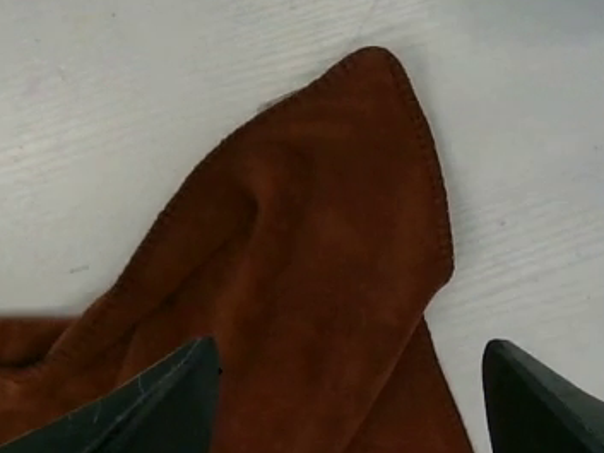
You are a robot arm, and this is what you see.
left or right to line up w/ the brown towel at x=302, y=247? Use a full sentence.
For alignment with the brown towel, the direction of travel is left.
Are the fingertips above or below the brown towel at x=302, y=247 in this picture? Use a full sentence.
In the picture, the fingertips are below the brown towel at x=302, y=247.
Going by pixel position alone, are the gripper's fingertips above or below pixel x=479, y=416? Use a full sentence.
The gripper's fingertips appear above pixel x=479, y=416 in the shot.
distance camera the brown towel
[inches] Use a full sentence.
The distance between the camera and the brown towel comes out to 11.8 in.
